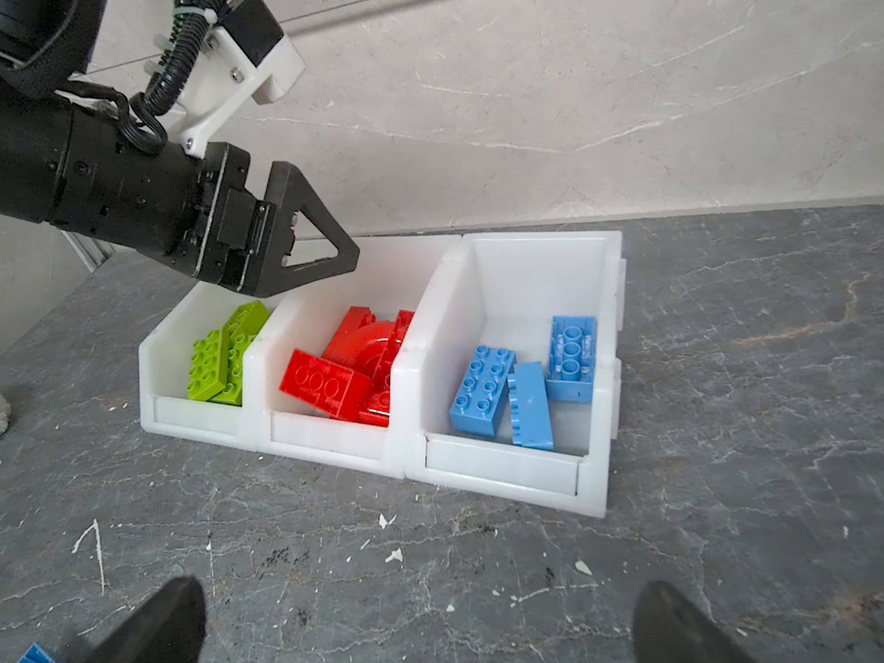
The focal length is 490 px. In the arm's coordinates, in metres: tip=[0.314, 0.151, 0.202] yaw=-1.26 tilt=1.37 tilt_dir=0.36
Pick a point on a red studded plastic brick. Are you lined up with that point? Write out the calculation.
Red studded plastic brick: pixel (331, 386)
Going straight down, the gripper lands: below the picture
Gap right in the picture ≈ -0.094 m
Gap up in the picture ≈ 0.205 m
Picture right, in the arm's axes = (cos(yaw), sin(yaw)) = (cos(-1.26), sin(-1.26)) = (0.306, -0.952)
Picture up, in the arm's axes = (-sin(yaw), cos(yaw)) = (0.952, 0.306)
Move = gap right × picture right + gap up × picture up = -0.094 × (0.306, -0.952) + 0.205 × (0.952, 0.306) = (0.166, 0.152) m
Goal = tip + move = (0.314, 0.151) + (0.166, 0.152) = (0.480, 0.303) m
Length of the move = √(0.166² + 0.152²) = 0.225 m
Lined up (within 0.02 m)? 0.225 ≥ 0.02, so no
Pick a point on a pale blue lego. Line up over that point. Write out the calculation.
Pale blue lego: pixel (574, 328)
Going straight down, the gripper lands: below the picture
Gap right in the picture ≈ 0.086 m
Gap up in the picture ≈ 0.239 m
Picture right, in the arm's axes = (cos(yaw), sin(yaw)) = (cos(-1.26), sin(-1.26)) = (0.306, -0.952)
Picture up, in the arm's axes = (-sin(yaw), cos(yaw)) = (0.952, 0.306)
Move = gap right × picture right + gap up × picture up = 0.086 × (0.306, -0.952) + 0.239 × (0.952, 0.306) = (0.254, -0.009) m
Goal = tip + move = (0.314, 0.151) + (0.254, -0.009) = (0.568, 0.142) m
Length of the move = √(0.254² + (-0.009)²) = 0.254 m
Lined up before moving (within 0.02 m)? 0.254 ≥ 0.02, so no
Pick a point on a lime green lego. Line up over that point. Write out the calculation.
Lime green lego: pixel (210, 368)
Going straight down, the gripper lands: below the picture
Gap right in the picture ≈ -0.207 m
Gap up in the picture ≈ 0.255 m
Picture right, in the arm's axes = (cos(yaw), sin(yaw)) = (cos(-1.26), sin(-1.26)) = (0.306, -0.952)
Picture up, in the arm's axes = (-sin(yaw), cos(yaw)) = (0.952, 0.306)
Move = gap right × picture right + gap up × picture up = -0.207 × (0.306, -0.952) + 0.255 × (0.952, 0.306) = (0.179, 0.275) m
Goal = tip + move = (0.314, 0.151) + (0.179, 0.275) = (0.493, 0.426) m
Length of the move = √(0.179² + 0.275²) = 0.328 m
Lined up before moving (within 0.02 m)? 0.328 ≥ 0.02, so no
